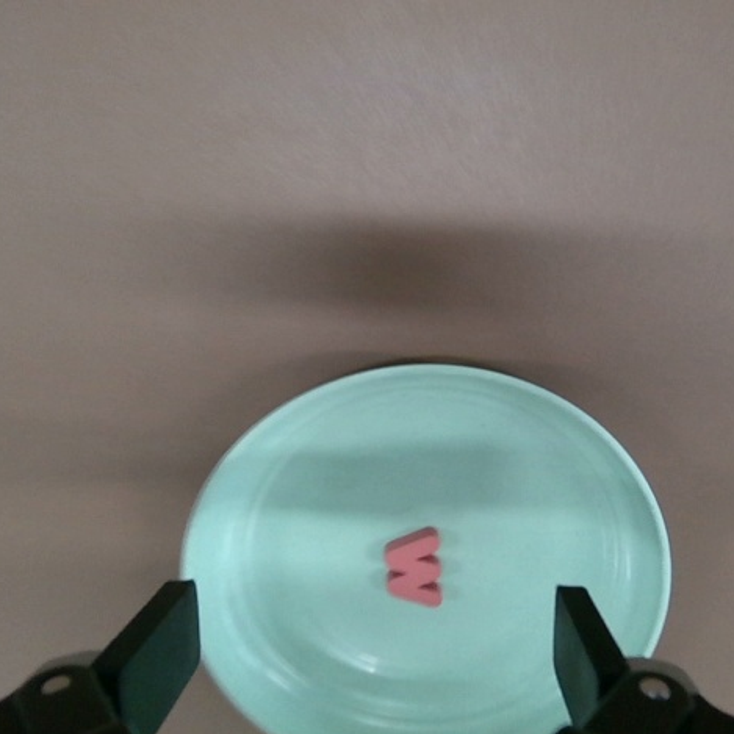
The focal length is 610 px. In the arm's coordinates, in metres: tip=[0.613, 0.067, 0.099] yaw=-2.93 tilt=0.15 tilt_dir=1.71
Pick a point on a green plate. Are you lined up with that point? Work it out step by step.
Green plate: pixel (335, 664)
Going straight down, the gripper lands at: (395, 463)
Error right in the image ≈ -0.030 m
Error up in the image ≈ -0.100 m
Image right, in the arm's axes = (cos(yaw), sin(yaw)) = (cos(-2.93), sin(-2.93)) = (-0.978, -0.210)
Image up, in the arm's axes = (-sin(yaw), cos(yaw)) = (0.210, -0.978)
Move = error right · image right + error up · image up = -0.030 · (-0.978, -0.210) + (-0.100) · (0.210, -0.978) = (0.008, 0.104) m
New position = tip + move = (0.613, 0.067) + (0.008, 0.104) = (0.621, 0.171) m
Distance to move = √(0.008² + 0.104²) = 0.104 m
Lined up (within 0.02 m)? 0.104 ≥ 0.02, so no
